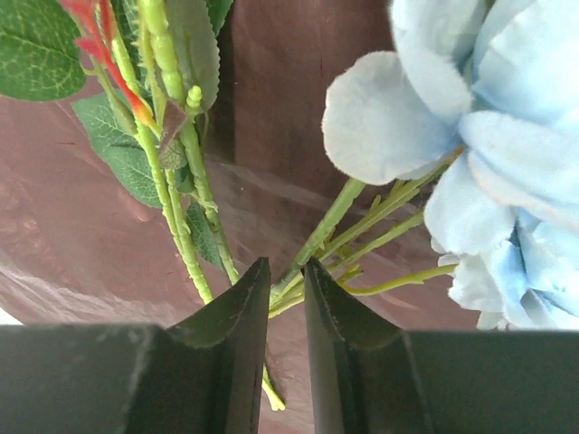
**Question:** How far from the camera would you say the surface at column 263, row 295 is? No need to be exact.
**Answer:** 117 millimeters.

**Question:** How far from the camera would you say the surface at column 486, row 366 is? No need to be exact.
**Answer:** 31 millimeters.

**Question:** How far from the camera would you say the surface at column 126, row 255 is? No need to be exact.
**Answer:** 228 millimeters.

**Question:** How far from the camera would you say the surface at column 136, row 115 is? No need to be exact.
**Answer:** 108 millimeters.

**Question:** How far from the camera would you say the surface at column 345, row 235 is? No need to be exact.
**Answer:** 137 millimeters.

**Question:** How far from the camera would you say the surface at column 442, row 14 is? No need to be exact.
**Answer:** 67 millimeters.

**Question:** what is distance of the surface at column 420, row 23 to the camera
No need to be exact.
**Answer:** 67 millimeters.

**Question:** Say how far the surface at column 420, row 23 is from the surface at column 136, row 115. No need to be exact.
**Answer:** 83 millimeters.

